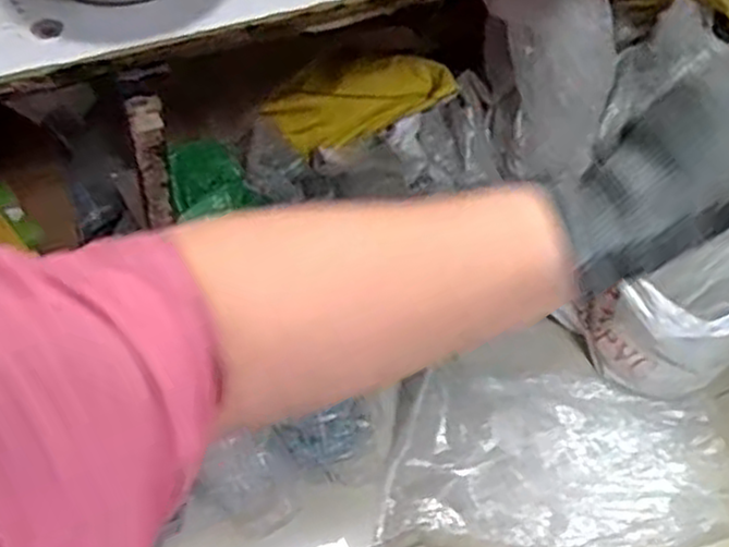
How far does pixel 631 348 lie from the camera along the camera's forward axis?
1232 millimetres

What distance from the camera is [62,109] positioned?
3.765 ft

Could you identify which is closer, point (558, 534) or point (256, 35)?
point (256, 35)

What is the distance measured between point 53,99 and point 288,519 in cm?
66.6

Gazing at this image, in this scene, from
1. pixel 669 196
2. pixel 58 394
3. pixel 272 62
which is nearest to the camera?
pixel 58 394

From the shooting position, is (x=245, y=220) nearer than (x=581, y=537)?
Yes

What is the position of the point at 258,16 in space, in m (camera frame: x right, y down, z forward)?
(-0.086, -0.211, 0.676)

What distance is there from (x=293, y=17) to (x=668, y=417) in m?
0.92

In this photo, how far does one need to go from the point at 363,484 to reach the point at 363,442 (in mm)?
59

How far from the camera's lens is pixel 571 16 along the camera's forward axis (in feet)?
3.96

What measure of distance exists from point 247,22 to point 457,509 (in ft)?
2.48

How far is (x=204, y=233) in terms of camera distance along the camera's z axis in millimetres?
326

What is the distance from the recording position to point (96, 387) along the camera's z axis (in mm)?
229

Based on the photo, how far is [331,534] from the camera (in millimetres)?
1145

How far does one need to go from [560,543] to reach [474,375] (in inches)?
11.94

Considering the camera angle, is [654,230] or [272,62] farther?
[272,62]

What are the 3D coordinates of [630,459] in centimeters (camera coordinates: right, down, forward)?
(40.3, 28.2, 122.1)

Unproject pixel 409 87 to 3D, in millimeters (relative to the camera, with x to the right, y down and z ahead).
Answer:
(76, -313, 1373)

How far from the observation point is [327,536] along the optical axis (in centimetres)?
114.3

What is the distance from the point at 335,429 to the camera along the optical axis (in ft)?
3.92

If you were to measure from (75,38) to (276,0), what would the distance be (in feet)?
0.54

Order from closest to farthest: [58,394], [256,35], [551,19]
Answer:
[58,394] < [256,35] < [551,19]

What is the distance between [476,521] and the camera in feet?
3.75
